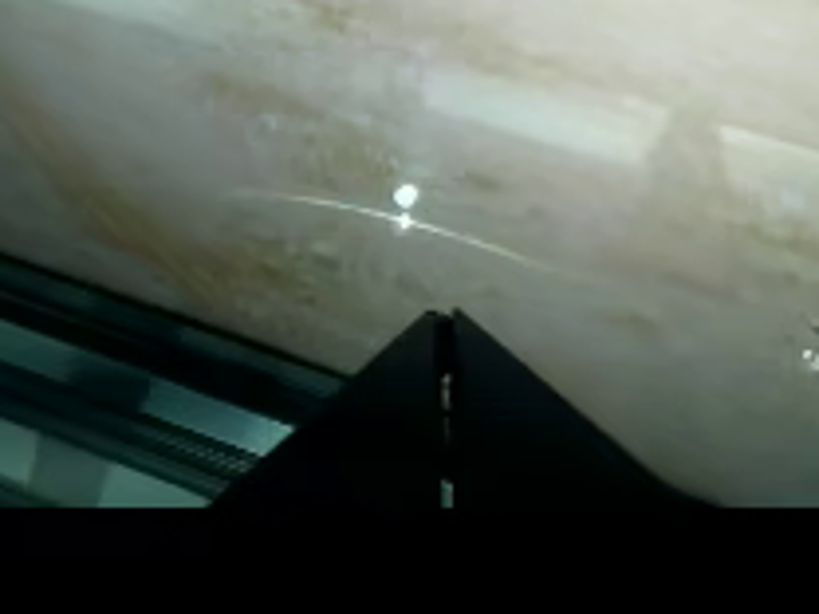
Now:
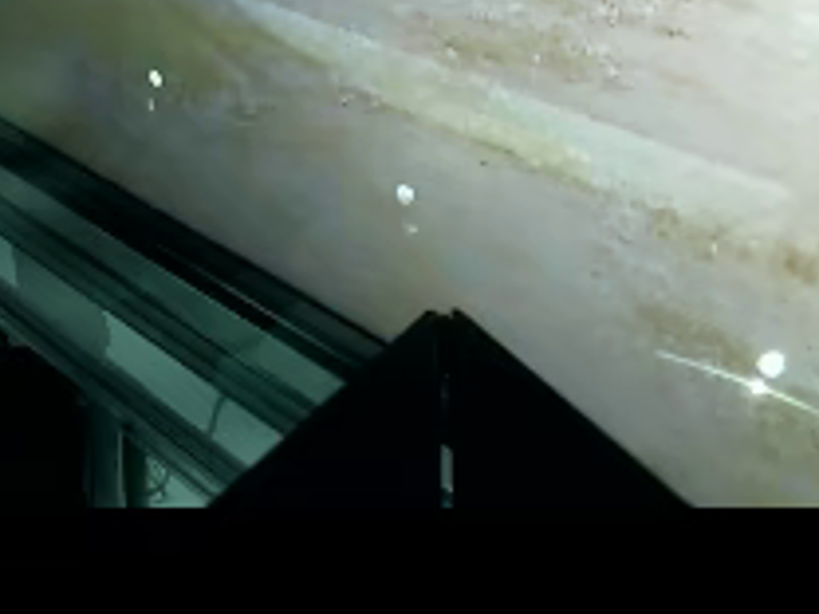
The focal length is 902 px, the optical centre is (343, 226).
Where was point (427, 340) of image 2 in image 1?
on the gripper
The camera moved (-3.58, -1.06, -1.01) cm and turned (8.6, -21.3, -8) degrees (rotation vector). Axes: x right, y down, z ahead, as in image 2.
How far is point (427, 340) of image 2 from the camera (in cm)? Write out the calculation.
Match in image 1: it moves with the camera, so can't triangulate
Depth by eye ≈ 15.0 cm
